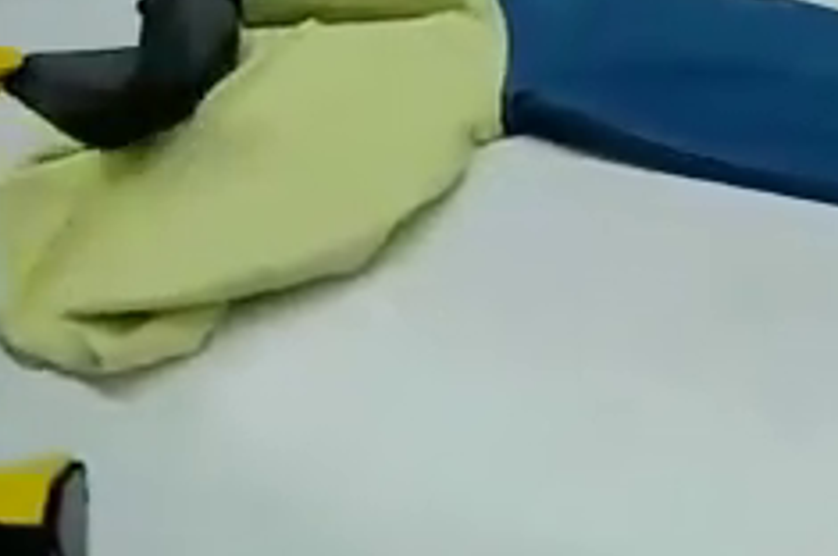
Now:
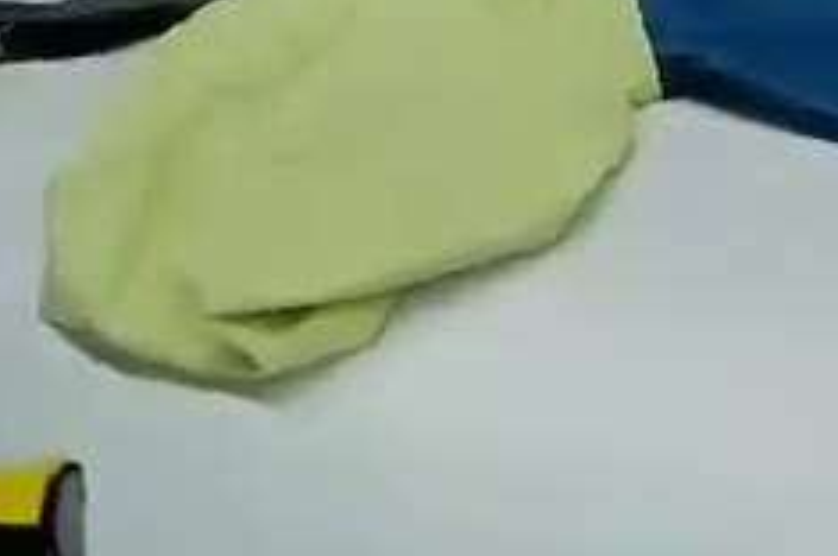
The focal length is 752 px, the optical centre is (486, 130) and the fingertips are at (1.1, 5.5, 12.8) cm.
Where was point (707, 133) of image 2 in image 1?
[543, 168]
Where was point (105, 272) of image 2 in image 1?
[20, 278]
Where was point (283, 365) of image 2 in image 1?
[123, 363]
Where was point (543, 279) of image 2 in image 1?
[366, 302]
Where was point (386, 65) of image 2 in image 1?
[279, 109]
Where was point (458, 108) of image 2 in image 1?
[321, 146]
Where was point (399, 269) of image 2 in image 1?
[228, 283]
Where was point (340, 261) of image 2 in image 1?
[184, 273]
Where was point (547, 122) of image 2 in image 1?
[395, 159]
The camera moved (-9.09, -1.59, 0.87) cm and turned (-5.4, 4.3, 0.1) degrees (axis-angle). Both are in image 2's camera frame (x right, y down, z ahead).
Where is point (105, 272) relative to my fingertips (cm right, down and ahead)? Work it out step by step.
Match in image 1: (20, 278)
Lens distortion: too large to triangulate
Depth by eye ≈ 29.7 cm
Right of the camera ≈ -16.8 cm
Down from the camera ≈ 6.3 cm
Offset = (right, down, depth) - fingertips = (-16.8, 6.3, 29.7) - (1.1, 5.5, 12.8) = (-17.9, 0.8, 16.9) cm
Between the fingers? no
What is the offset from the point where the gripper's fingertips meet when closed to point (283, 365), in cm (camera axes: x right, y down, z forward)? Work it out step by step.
Match in image 1: (123, 363)
Lens distortion: too large to triangulate
Depth by eye ≈ 25.3 cm
Right of the camera ≈ -7.3 cm
Down from the camera ≈ 8.4 cm
Offset = (right, down, depth) - fingertips = (-7.3, 8.4, 25.3) - (1.1, 5.5, 12.8) = (-8.4, 2.9, 12.5) cm
Between the fingers? no
